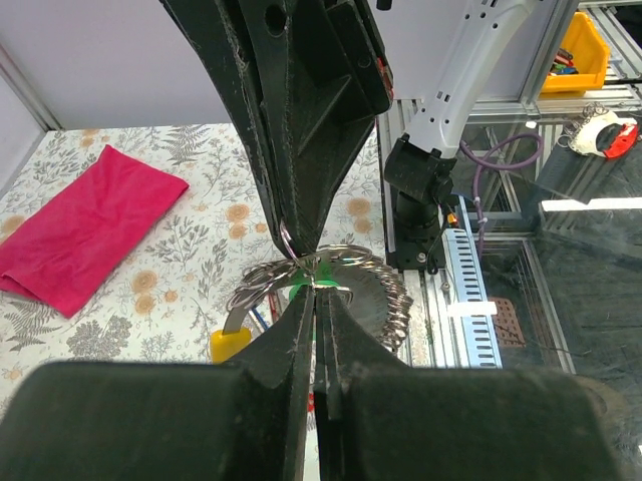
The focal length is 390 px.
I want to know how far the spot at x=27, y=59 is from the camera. about 0.758 meters
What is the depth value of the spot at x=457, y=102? about 0.462 meters
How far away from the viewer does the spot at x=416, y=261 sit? about 0.568 meters
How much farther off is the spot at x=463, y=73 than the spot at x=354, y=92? about 0.279 meters
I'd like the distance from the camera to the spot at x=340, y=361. about 0.077 meters
